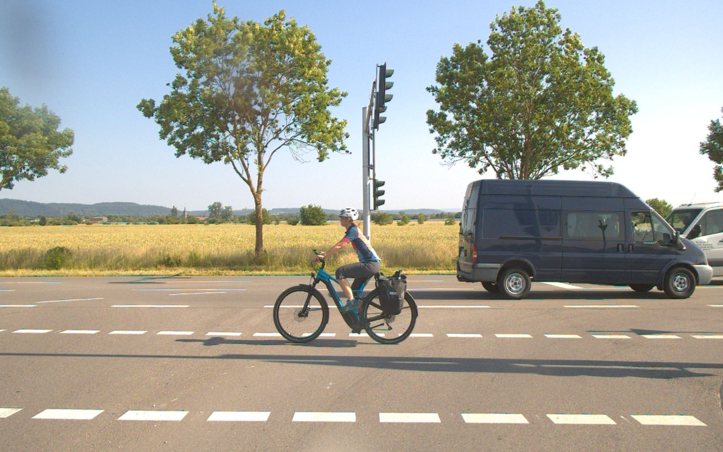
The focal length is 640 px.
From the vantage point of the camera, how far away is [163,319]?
34.4 feet

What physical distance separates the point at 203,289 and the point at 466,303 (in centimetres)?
716

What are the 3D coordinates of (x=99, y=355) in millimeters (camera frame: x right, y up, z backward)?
(-3086, -1459, -7575)

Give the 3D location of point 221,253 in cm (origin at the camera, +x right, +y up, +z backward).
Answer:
(-741, -141, -3410)

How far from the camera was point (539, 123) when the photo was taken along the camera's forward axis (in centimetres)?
3510

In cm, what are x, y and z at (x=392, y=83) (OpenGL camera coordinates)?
(92, 403, -1900)

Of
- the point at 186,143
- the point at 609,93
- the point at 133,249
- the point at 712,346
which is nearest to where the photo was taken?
the point at 712,346

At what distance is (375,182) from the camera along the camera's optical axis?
25.0 m

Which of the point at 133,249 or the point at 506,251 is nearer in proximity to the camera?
the point at 506,251

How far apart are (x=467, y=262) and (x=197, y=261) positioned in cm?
2147

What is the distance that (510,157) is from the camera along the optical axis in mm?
34837

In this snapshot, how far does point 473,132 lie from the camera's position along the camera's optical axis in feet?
113

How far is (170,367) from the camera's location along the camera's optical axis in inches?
275

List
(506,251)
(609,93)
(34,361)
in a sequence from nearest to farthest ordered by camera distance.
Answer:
(34,361), (506,251), (609,93)

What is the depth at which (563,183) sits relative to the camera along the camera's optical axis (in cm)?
1445

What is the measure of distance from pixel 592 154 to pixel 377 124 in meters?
13.1

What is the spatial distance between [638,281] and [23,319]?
488 inches

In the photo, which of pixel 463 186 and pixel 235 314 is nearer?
pixel 235 314

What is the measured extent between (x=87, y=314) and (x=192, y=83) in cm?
2147

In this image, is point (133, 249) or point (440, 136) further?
point (133, 249)

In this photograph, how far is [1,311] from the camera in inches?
466

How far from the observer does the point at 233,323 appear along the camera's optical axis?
1023 cm

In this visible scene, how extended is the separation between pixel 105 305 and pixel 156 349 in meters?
5.55
